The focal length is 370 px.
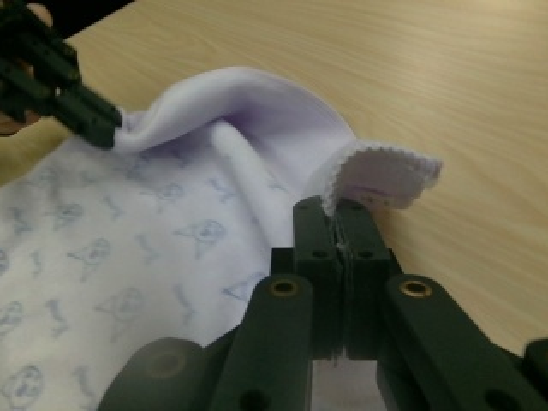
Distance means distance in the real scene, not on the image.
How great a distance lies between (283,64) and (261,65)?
0.071 feet

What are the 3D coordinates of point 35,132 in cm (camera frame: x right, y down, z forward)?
(-24.1, -7.4, 38.6)

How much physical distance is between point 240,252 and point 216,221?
29 mm

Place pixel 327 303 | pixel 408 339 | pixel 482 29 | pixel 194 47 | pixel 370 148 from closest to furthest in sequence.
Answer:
1. pixel 408 339
2. pixel 327 303
3. pixel 370 148
4. pixel 482 29
5. pixel 194 47

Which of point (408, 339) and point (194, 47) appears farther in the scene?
point (194, 47)

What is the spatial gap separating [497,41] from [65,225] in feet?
1.103

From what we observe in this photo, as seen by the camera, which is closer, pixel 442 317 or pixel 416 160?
pixel 442 317

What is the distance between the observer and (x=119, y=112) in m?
0.267

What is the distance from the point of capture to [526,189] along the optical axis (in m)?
0.185

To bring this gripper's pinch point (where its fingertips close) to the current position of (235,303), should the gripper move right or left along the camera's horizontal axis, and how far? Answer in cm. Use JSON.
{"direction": "left", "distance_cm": 3.4}

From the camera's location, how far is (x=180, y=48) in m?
0.411

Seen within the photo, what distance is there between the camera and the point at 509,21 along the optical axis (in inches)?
10.76

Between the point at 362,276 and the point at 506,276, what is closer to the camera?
the point at 362,276

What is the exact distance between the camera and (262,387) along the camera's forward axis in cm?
4.9

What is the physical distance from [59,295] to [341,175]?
0.621ft

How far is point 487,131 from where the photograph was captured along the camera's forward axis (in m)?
0.216

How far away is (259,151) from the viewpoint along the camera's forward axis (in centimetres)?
24.5

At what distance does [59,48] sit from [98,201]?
0.108 metres

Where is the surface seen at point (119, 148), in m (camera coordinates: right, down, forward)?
(-0.106, -0.040, 0.261)

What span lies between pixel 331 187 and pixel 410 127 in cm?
13.9

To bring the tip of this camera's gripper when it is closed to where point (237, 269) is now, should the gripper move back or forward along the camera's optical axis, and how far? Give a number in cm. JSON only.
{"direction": "forward", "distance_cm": 9.0}

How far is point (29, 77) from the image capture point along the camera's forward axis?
24.9cm

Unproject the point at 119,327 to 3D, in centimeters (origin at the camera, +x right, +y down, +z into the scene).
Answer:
(-8.3, 6.6, 20.3)

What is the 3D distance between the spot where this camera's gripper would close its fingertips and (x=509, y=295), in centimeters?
10.4

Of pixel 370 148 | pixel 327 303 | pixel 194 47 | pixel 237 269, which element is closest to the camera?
pixel 327 303

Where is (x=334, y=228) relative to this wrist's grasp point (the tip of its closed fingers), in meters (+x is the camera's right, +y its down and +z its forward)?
(0.002, -0.002, -0.012)

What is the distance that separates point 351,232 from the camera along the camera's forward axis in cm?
9.0
